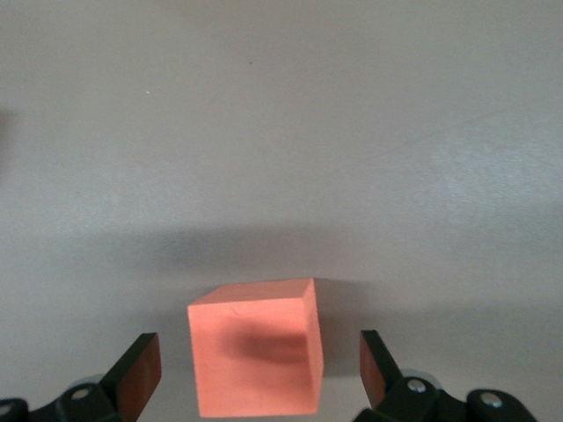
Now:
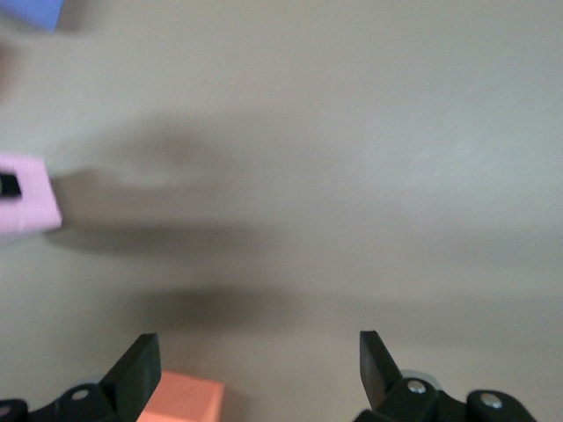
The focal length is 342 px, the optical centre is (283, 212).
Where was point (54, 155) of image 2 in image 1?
out of view
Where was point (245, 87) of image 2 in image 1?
[162, 242]
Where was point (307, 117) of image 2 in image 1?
[237, 276]
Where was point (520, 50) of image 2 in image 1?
[515, 174]
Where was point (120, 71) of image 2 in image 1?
[25, 229]
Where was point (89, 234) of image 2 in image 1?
out of view
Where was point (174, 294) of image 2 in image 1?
out of view
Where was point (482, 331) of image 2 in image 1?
out of view
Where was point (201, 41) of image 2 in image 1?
[109, 190]
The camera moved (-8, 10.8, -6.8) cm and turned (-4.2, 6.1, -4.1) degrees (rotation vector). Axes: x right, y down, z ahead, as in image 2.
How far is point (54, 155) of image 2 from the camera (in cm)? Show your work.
Match in image 1: out of view, so can't triangulate
Estimated depth ≈ 31.7 cm
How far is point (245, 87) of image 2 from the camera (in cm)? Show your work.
Match in image 1: (162, 242)
Lens distortion: small
With the camera's turn undone = (162, 242) rotated by (4.2, -6.1, 4.1) degrees = (119, 207)
Disparity in x = 119 - 245 = -126 px
Pixels from centre = 119 - 283 = -164 px
Depth = (focal length * move right - pixels from centre * move ahead) / disparity = (342 * (-8) - (-164) * (-6.8)) / (-126) = (-2736 - 1115.2) / (-126) = -3851.2 / (-126) = 30.6 cm
